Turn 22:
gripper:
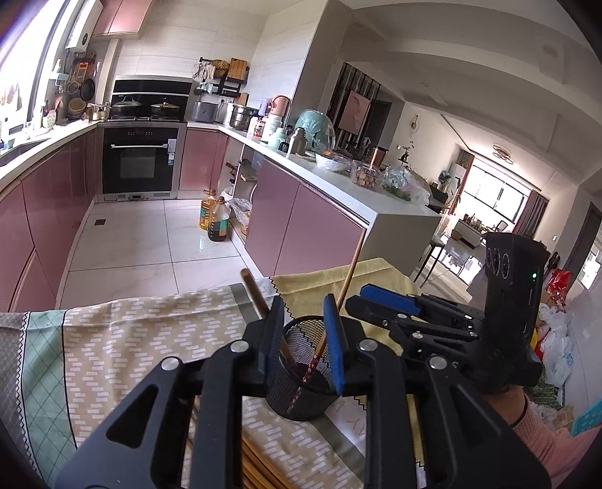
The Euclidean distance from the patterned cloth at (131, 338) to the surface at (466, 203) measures 733.2 cm.
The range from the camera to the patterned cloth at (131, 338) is 21.3 cm.
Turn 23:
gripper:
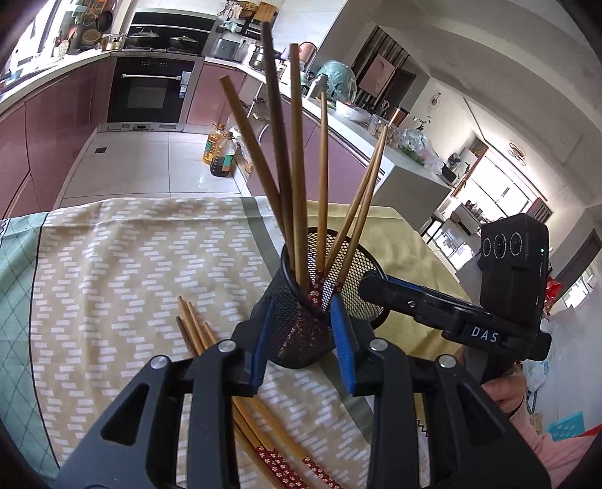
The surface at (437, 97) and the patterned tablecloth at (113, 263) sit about 541.3 cm from each other.
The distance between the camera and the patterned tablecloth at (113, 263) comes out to 16.9 cm.
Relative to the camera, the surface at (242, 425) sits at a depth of 13.1 cm.
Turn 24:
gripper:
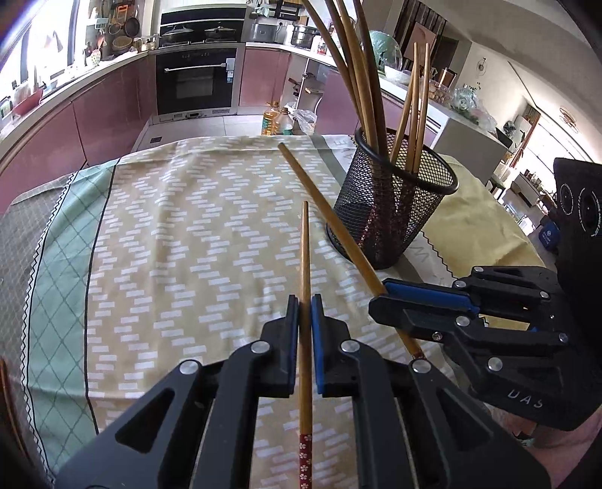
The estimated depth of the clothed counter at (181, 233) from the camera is 18.2 cm.
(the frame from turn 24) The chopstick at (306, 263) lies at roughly 13.8 cm from the camera.
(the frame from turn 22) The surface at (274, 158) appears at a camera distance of 114.4 cm.
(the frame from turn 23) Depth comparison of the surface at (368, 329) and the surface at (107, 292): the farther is the surface at (107, 292).
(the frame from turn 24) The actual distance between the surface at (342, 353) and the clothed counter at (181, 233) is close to 16.7 cm.
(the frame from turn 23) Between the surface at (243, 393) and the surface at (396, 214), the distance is 57.0 cm.
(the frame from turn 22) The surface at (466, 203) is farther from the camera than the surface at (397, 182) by 440.3 cm.
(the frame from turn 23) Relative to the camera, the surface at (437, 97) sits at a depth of 351.2 cm.
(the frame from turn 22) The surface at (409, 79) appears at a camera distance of 270.9 cm.
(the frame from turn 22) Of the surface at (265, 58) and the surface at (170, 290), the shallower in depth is the surface at (170, 290).
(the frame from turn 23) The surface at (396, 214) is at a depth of 55.7 cm.
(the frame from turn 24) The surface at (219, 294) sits 15.8 cm from the camera.
